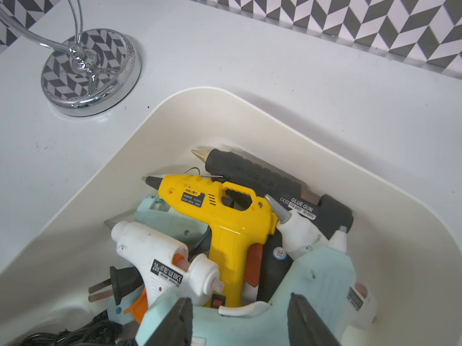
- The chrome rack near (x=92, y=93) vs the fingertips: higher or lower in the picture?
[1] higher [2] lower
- [1] higher
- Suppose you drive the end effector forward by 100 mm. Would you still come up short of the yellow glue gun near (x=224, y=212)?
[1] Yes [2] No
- [2] No
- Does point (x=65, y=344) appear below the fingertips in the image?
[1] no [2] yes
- [2] yes
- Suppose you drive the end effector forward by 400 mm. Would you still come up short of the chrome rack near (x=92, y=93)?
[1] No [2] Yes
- [1] No
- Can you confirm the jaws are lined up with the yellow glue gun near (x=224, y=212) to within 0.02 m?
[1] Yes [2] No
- [1] Yes
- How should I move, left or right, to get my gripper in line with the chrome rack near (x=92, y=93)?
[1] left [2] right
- [1] left
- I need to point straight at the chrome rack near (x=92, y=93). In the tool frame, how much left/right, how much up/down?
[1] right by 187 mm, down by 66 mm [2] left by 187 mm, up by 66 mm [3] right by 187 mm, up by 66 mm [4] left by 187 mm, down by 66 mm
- [2] left by 187 mm, up by 66 mm
